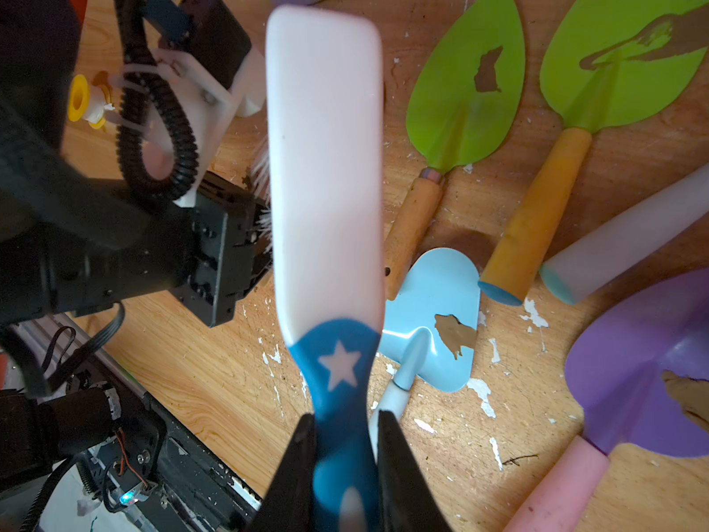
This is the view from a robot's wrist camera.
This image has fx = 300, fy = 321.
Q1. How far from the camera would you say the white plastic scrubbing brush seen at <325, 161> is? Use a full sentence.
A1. Along the camera's viewing axis, the white plastic scrubbing brush seen at <325, 161> is 7.2 cm out.

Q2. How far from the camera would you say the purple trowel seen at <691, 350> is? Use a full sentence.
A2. Along the camera's viewing axis, the purple trowel seen at <691, 350> is 16.1 cm out.

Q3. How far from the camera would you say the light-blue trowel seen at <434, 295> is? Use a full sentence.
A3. Along the camera's viewing axis, the light-blue trowel seen at <434, 295> is 20.8 cm out.

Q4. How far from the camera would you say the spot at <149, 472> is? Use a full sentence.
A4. Along the camera's viewing axis, the spot at <149, 472> is 34.1 cm out.

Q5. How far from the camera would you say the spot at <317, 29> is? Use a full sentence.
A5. Along the camera's viewing axis, the spot at <317, 29> is 7.0 cm out.

